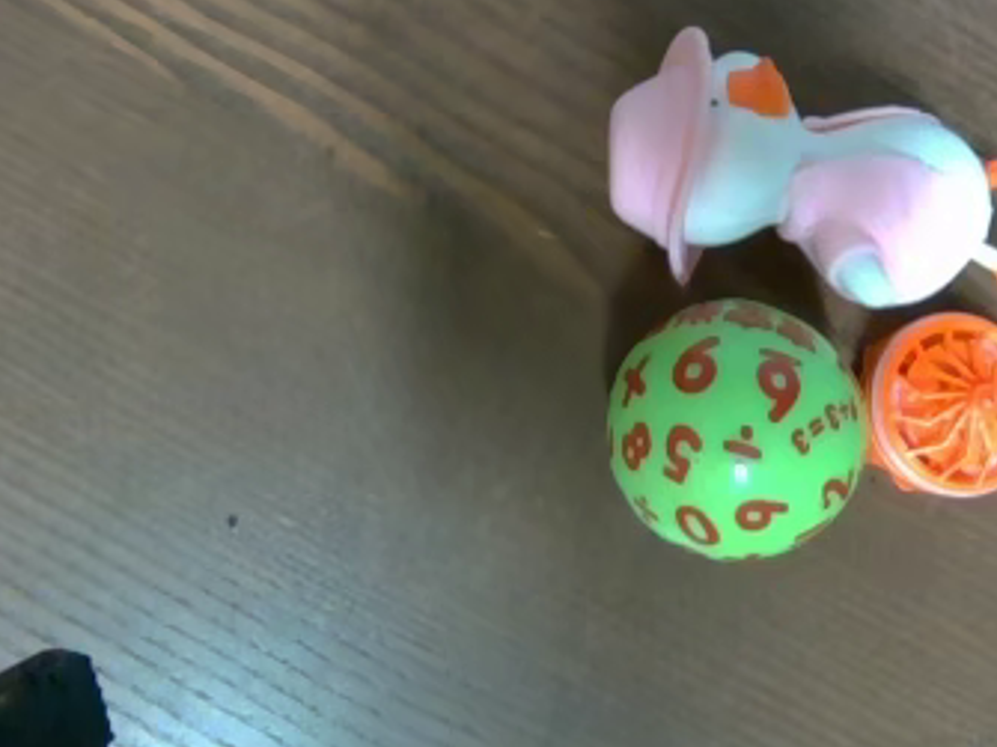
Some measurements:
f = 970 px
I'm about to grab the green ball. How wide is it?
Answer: Looks like 6.2 cm.
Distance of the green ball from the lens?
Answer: The green ball sits about 22.0 cm away.
